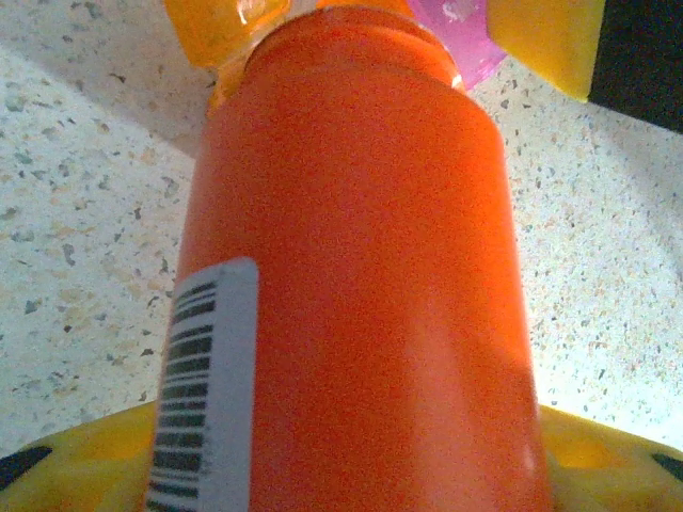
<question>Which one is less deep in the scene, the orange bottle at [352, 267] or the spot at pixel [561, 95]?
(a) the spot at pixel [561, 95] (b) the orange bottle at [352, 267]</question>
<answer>(b)</answer>
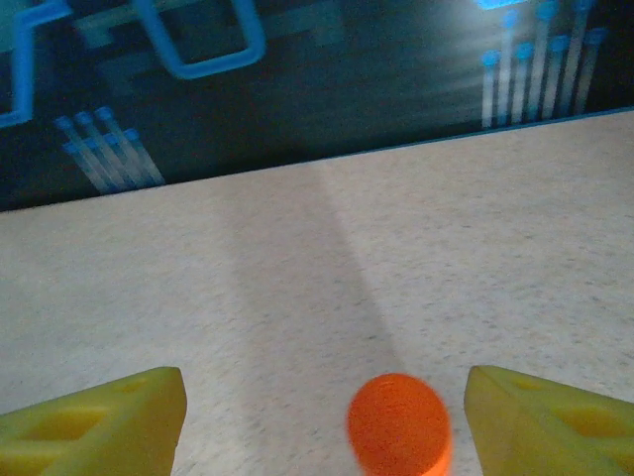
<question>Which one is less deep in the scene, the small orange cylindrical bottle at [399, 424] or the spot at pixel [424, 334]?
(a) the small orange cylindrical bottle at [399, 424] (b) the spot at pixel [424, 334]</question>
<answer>(a)</answer>
